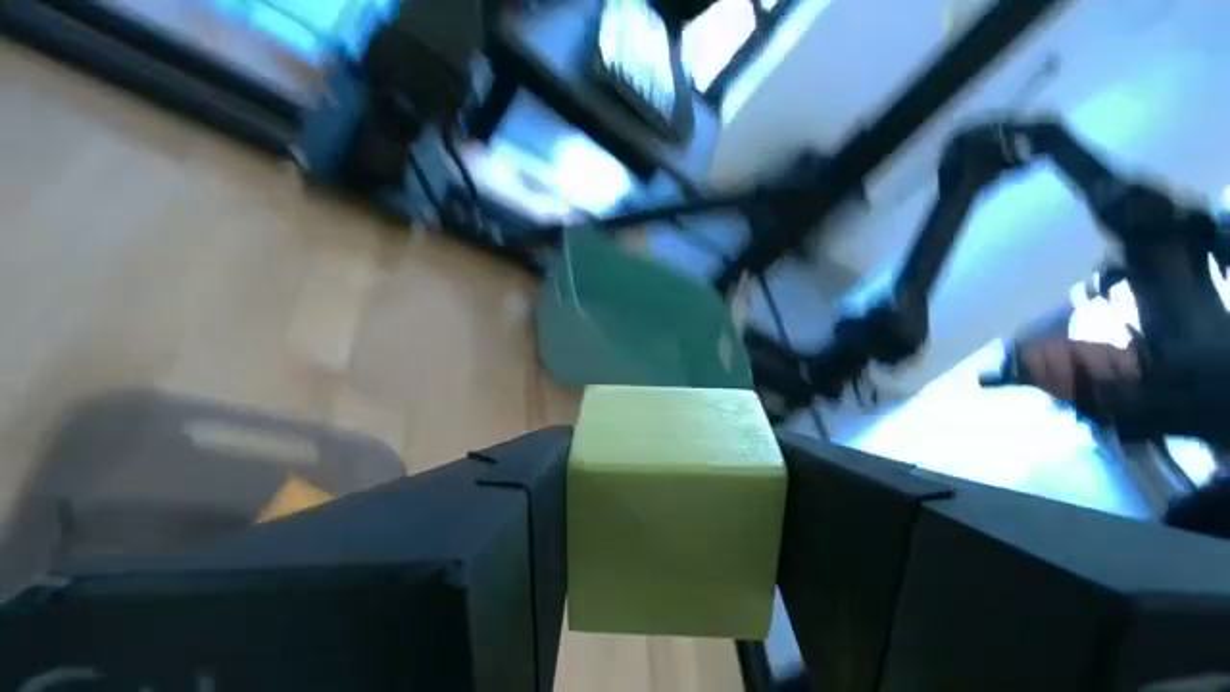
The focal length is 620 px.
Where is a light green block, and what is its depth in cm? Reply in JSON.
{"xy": [677, 469], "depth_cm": 9.4}
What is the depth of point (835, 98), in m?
2.457
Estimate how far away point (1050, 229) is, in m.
2.485
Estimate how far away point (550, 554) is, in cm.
8.0
